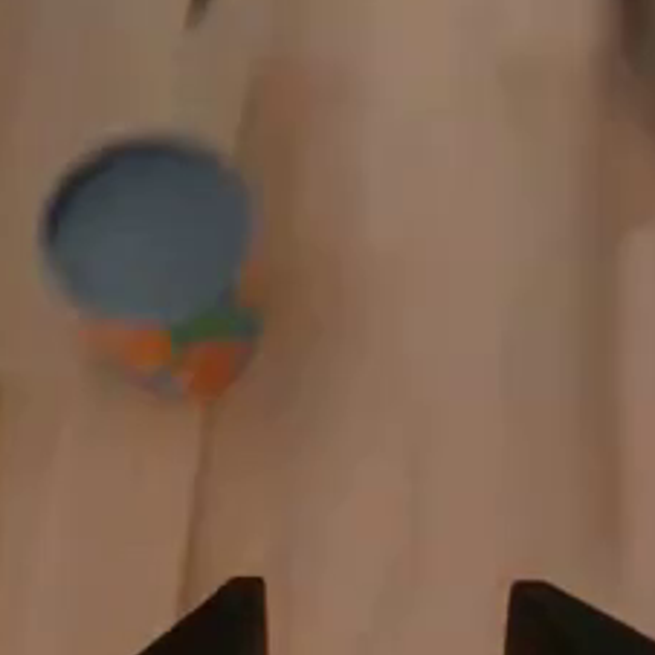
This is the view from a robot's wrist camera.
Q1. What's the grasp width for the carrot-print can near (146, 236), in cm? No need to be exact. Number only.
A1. 5

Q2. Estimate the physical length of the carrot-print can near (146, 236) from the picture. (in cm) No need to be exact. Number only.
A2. 8

